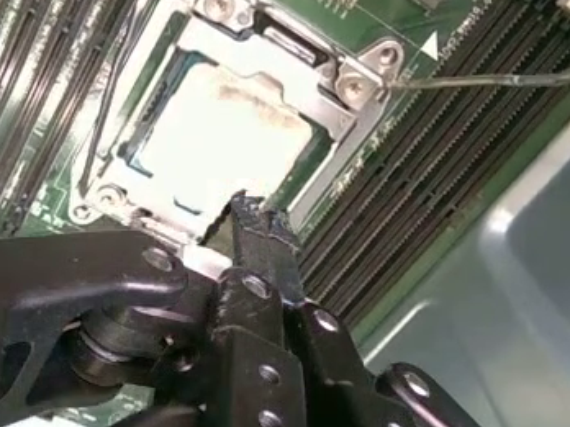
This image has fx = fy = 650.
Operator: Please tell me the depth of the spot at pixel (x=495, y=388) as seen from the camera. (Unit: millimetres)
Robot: 193
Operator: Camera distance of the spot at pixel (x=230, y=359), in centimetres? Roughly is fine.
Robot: 9
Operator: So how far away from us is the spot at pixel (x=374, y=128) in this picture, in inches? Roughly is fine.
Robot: 8
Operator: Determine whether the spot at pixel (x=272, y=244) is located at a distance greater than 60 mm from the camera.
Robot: Yes.
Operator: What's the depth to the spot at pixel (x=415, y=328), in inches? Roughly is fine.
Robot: 9
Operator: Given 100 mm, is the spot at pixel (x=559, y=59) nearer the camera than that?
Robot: No.
